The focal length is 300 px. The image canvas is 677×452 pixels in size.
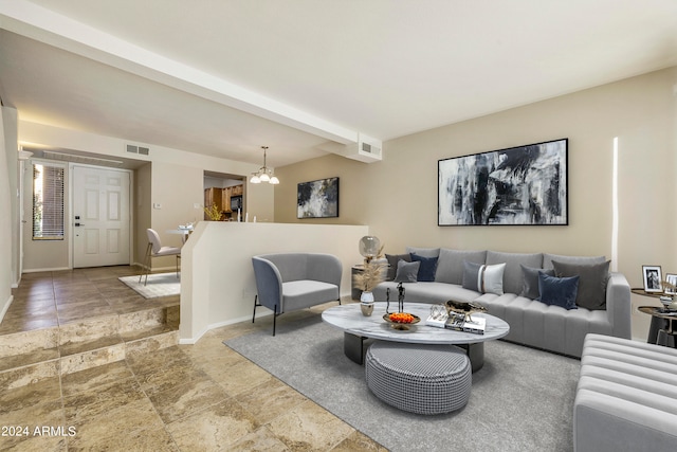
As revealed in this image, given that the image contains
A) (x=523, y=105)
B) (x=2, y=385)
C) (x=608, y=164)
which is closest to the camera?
(x=2, y=385)

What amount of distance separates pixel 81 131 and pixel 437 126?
19.6 ft

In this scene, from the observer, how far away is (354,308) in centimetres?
303

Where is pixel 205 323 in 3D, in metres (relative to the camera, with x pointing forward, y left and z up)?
(3.40, 1.53, -1.12)

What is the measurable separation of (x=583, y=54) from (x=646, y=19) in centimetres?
47

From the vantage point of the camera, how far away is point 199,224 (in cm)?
339

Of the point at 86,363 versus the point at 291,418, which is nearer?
the point at 291,418

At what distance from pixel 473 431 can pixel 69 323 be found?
11.4 ft

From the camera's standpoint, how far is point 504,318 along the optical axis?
309cm

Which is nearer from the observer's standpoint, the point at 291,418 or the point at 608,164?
the point at 291,418

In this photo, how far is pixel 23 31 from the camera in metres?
2.18

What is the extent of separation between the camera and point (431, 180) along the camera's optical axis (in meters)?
4.75

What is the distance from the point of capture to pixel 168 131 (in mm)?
4977

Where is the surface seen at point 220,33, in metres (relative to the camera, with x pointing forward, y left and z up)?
(2.45, 0.98, 1.60)

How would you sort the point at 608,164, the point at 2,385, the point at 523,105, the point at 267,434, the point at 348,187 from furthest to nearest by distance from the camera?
the point at 348,187, the point at 523,105, the point at 608,164, the point at 2,385, the point at 267,434

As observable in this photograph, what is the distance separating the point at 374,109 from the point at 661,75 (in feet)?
9.69

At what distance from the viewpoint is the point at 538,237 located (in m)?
3.73

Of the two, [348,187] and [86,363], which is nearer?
[86,363]

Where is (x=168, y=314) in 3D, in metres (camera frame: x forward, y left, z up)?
(3.31, 1.90, -1.00)

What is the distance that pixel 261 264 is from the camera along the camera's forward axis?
3.47 meters

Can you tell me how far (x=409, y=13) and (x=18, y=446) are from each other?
3.67m

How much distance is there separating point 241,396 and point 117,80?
3509mm

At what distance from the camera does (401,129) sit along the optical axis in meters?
4.82
